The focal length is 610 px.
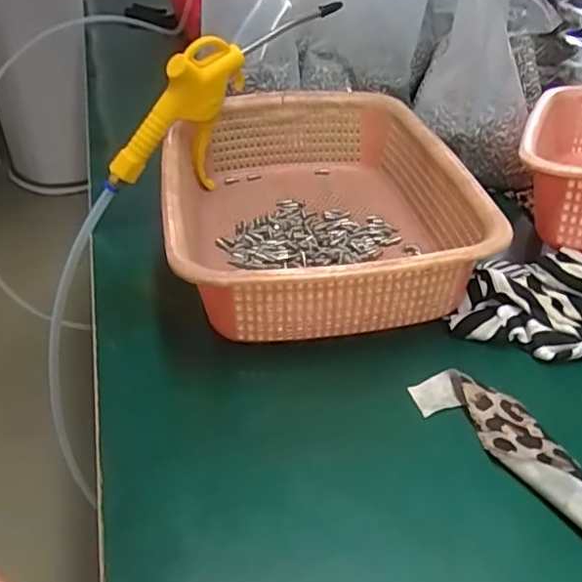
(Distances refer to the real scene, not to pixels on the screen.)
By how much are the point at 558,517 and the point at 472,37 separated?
0.389 meters

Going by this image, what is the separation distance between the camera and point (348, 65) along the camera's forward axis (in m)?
0.669

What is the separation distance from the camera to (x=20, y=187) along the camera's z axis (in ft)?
8.748

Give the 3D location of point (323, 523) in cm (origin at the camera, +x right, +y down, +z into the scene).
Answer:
(1.6, 11.6, 30.5)

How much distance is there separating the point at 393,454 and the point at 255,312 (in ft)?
0.378

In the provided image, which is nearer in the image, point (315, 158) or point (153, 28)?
point (315, 158)

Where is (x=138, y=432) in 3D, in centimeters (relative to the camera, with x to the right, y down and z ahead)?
(-8.5, 7.9, 34.8)

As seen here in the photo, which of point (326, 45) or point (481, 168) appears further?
point (326, 45)

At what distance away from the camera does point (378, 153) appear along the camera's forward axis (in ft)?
1.919

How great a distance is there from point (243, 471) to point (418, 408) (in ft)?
0.352

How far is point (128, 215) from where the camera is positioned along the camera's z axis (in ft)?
1.729

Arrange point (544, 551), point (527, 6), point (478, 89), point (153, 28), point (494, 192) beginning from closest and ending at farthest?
point (544, 551)
point (478, 89)
point (494, 192)
point (527, 6)
point (153, 28)

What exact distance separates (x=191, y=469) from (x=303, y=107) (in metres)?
0.365

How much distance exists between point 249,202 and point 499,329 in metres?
0.277

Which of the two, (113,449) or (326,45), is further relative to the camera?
(326,45)

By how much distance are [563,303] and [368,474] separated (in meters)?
0.185

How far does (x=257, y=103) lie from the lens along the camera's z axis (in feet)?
1.865

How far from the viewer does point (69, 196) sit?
96.44 inches

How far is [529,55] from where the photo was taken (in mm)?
692

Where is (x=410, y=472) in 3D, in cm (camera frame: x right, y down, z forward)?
(6.4, 9.7, 32.5)

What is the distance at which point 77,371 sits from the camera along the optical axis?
3.671 feet

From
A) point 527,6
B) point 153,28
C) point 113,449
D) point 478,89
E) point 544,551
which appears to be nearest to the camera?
point 544,551

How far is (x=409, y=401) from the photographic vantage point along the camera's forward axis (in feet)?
1.180
